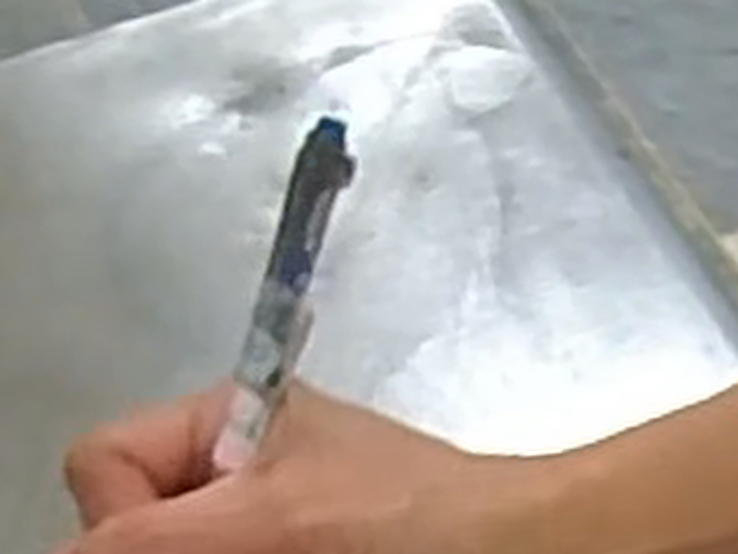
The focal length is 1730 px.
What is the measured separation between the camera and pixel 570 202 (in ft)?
1.776

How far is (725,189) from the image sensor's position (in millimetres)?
1501

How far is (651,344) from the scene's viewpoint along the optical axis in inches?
20.31

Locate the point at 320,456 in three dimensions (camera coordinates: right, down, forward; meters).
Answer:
(-0.010, 0.038, 0.379)

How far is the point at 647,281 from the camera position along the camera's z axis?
1.731 ft

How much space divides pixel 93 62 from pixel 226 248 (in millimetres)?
97

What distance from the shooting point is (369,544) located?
36.1cm

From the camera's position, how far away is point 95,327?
0.510 meters

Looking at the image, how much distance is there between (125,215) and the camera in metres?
0.540

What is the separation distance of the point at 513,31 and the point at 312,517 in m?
0.277

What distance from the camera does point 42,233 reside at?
21.04 inches

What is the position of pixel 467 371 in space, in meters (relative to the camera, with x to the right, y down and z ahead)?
(0.029, 0.027, 0.508)

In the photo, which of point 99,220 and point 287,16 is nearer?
point 99,220

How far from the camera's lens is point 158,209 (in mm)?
543

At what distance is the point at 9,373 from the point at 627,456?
19.9 centimetres

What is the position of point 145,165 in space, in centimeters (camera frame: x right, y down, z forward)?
(-6.9, -3.5, 55.6)

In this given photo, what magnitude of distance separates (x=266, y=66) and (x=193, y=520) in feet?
0.827

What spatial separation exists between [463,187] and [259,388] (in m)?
0.181

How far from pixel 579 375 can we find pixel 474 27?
0.476 ft
